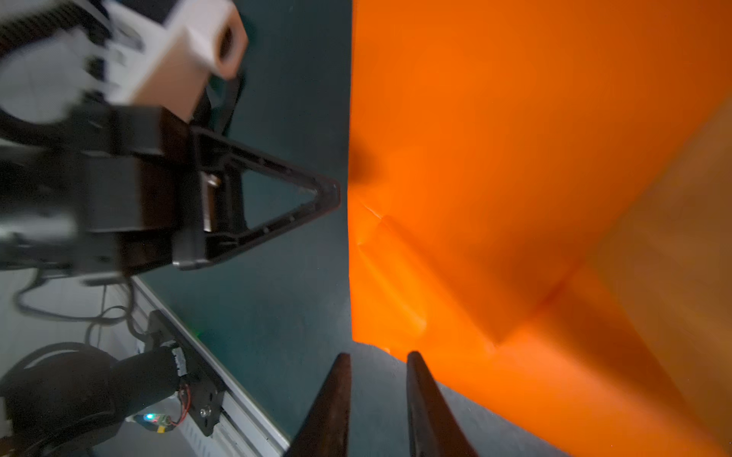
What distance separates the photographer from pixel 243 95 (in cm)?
31.3

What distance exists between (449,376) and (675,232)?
0.15 meters

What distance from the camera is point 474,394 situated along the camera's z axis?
0.17m

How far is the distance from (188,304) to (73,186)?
0.35 meters

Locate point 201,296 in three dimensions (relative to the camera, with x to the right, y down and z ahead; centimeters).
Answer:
(-24.0, 9.7, 35.5)

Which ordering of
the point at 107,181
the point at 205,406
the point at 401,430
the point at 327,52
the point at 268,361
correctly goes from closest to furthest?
1. the point at 107,181
2. the point at 401,430
3. the point at 327,52
4. the point at 268,361
5. the point at 205,406

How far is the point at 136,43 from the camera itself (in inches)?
4.44

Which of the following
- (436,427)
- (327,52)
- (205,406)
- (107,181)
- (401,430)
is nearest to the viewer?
(436,427)

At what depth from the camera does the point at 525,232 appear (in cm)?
15.9

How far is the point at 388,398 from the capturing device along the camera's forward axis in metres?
0.21

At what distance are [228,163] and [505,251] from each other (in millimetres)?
169

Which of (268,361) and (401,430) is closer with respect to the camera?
(401,430)

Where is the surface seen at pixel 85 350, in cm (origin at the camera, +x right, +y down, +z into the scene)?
(-31.6, 13.2, 28.0)

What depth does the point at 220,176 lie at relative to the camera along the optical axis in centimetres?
12.9

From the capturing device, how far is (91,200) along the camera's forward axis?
91mm

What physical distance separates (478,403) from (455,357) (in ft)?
0.10

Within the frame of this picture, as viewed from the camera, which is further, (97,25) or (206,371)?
(206,371)

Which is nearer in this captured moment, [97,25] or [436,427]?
[436,427]

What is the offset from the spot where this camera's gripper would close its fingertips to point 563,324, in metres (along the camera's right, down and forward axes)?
(0.111, 0.006, 0.055)

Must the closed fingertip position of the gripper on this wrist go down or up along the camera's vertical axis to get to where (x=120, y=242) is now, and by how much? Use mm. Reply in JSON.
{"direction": "up", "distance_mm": 43}

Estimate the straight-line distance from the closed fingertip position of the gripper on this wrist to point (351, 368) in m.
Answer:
0.15

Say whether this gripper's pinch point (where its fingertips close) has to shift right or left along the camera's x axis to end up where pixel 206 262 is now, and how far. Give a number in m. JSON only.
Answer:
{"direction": "left", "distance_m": 0.075}

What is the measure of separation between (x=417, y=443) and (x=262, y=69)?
345 mm

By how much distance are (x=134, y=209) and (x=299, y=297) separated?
0.18 metres

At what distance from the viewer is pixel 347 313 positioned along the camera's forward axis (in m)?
0.23

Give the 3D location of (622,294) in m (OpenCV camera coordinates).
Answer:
(0.133, 0.037, 0.137)

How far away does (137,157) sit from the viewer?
0.316ft
